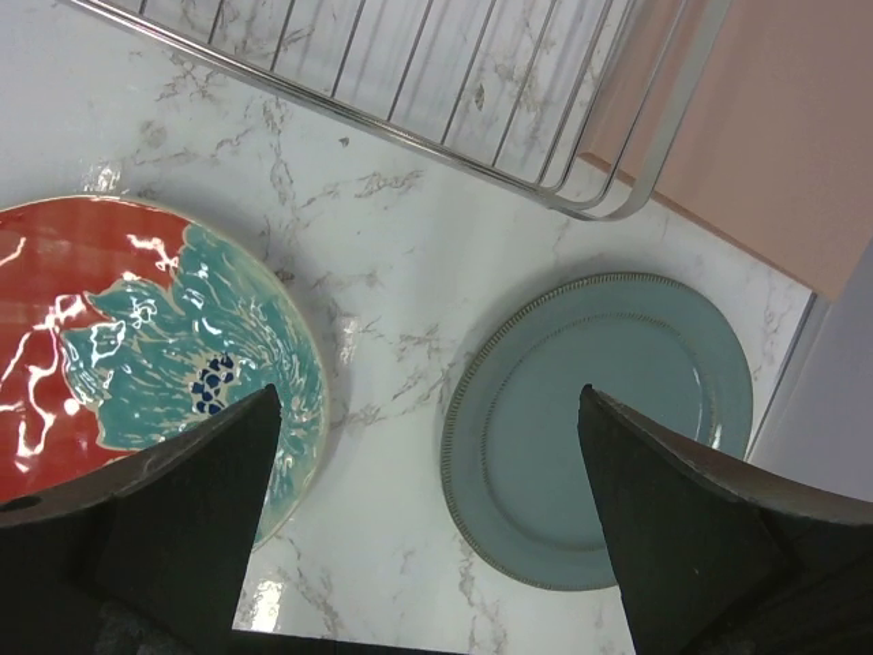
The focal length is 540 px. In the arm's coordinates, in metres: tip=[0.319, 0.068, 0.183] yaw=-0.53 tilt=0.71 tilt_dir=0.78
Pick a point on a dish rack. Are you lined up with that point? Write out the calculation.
Dish rack: at (489, 88)
Going straight down, the gripper lands at: (366, 313)
Gap right in the picture ≈ 0.072 m
Gap up in the picture ≈ 0.127 m
Picture right, in the arm's axes = (cos(yaw), sin(yaw)) = (cos(-0.53), sin(-0.53)) = (0.863, -0.506)
Picture up, in the arm's axes = (-sin(yaw), cos(yaw)) = (0.506, 0.863)
Move = gap right × picture right + gap up × picture up = 0.072 × (0.863, -0.506) + 0.127 × (0.506, 0.863) = (0.126, 0.073) m
Target = tip + move = (0.319, 0.068) + (0.126, 0.073) = (0.445, 0.141) m
Length of the move = √(0.126² + 0.073²) = 0.146 m
Lined up (within 0.02 m)? 0.146 ≥ 0.02, so no
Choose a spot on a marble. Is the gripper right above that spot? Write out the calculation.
Marble: at (404, 255)
Going straight down, the gripper lands at: (366, 313)
Gap right in the picture ≈ 0.023 m
Gap up in the picture ≈ 0.033 m
Picture right, in the arm's axes = (cos(yaw), sin(yaw)) = (cos(-0.53), sin(-0.53)) = (0.863, -0.506)
Picture up, in the arm's axes = (-sin(yaw), cos(yaw)) = (0.506, 0.863)
Move = gap right × picture right + gap up × picture up = 0.023 × (0.863, -0.506) + 0.033 × (0.506, 0.863) = (0.037, 0.017) m
Target = tip + move = (0.319, 0.068) + (0.037, 0.017) = (0.356, 0.085) m
Length of the move = √(0.037² + 0.017²) = 0.041 m
Lined up (within 0.02 m)? 0.041 ≥ 0.02, so no
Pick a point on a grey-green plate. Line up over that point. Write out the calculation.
Grey-green plate: at (637, 335)
Going straight down, the gripper lands at: (366, 313)
Gap right in the picture ≈ 0.172 m
Gap up in the picture ≈ -0.020 m
Picture right, in the arm's axes = (cos(yaw), sin(yaw)) = (cos(-0.53), sin(-0.53)) = (0.863, -0.506)
Picture up, in the arm's axes = (-sin(yaw), cos(yaw)) = (0.506, 0.863)
Move = gap right × picture right + gap up × picture up = 0.172 × (0.863, -0.506) + (-0.020) × (0.506, 0.863) = (0.138, -0.104) m
Target = tip + move = (0.319, 0.068) + (0.138, -0.104) = (0.457, -0.036) m
Length of the move = √(0.138² + (-0.104)²) = 0.173 m
Lined up to begin with (within 0.02 m)? 0.173 ≥ 0.02, so no
